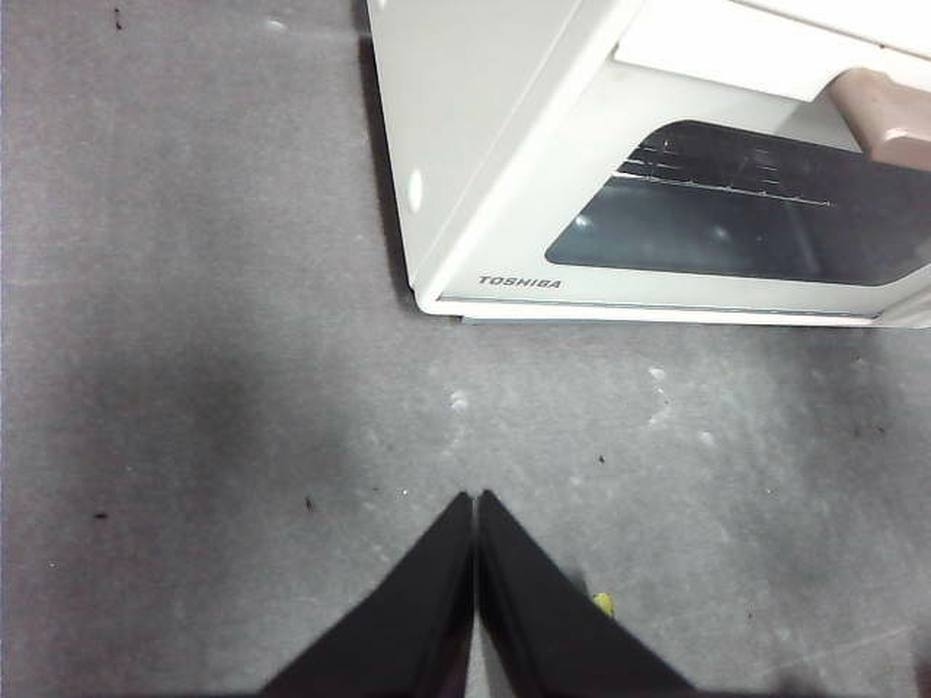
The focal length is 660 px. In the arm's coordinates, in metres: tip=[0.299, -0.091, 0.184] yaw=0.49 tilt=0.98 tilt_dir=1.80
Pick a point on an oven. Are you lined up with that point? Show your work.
Oven: pixel (495, 162)
Going straight down, the gripper lands at: (329, 645)
Gap right in the picture ~ 0.017 m
Gap up in the picture ~ 0.132 m
Picture right, in the arm's axes = (cos(yaw), sin(yaw)) = (cos(0.49), sin(0.49)) = (0.882, 0.471)
Picture up, in the arm's axes = (-sin(yaw), cos(yaw)) = (-0.471, 0.882)
Move = gap right * picture right + gap up * picture up = 0.017 * (0.882, 0.471) + 0.132 * (-0.471, 0.882) = (-0.047, 0.124) m
Target = tip + move = (0.299, -0.091) + (-0.047, 0.124) = (0.252, 0.033) m
Length of the move = sqrt((-0.047)**2 + 0.124**2) = 0.133 m
Lined up (within 0.02 m)? 0.133 >= 0.02, so no
